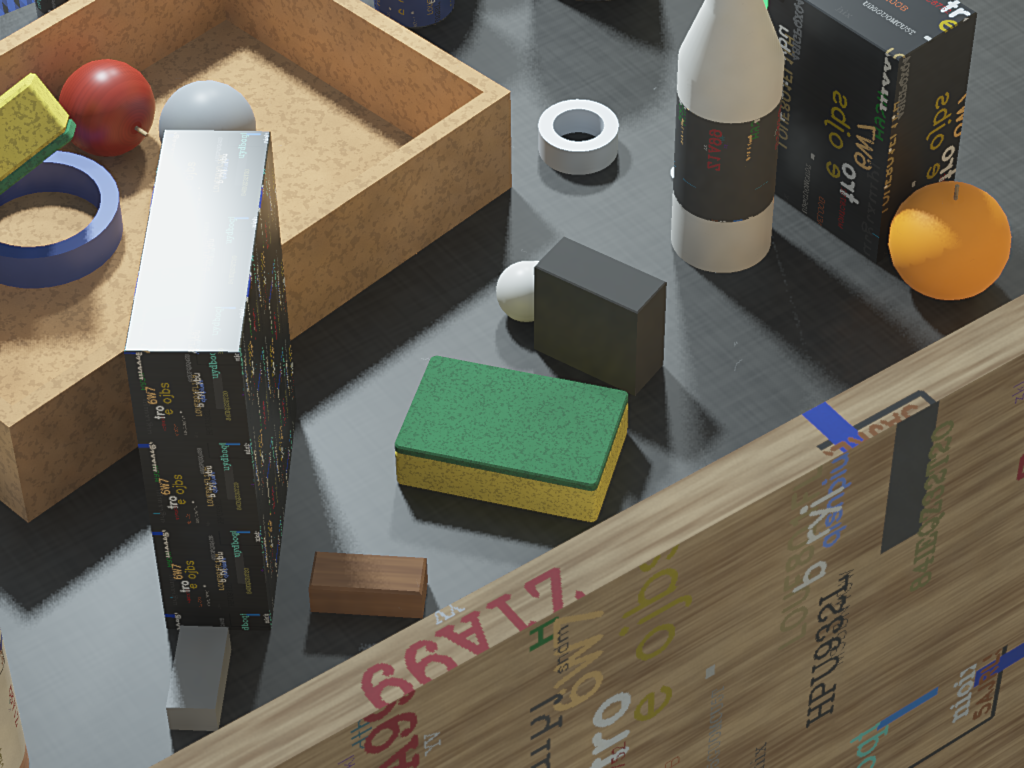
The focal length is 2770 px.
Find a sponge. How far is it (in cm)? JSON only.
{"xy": [512, 438], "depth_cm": 150.7}
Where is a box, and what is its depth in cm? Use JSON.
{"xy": [869, 108], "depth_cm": 158.0}
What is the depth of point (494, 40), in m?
1.802
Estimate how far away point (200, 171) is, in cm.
140.0
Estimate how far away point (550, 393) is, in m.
1.531
